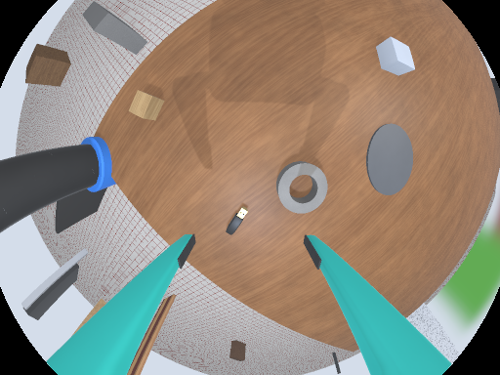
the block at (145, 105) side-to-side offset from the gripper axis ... left 12 centimeters
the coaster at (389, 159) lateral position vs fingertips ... right 19 centimeters
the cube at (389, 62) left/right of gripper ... right
